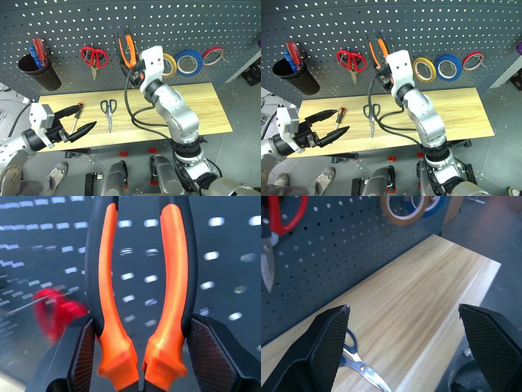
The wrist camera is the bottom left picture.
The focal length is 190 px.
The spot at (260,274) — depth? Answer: roughly 13.3 cm
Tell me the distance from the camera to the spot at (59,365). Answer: roughly 6.0 cm
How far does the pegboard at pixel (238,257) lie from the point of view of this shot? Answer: roughly 13.3 cm
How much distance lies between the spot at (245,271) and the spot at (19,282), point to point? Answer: roughly 24.0 cm
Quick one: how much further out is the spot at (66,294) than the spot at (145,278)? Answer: roughly 4.3 cm
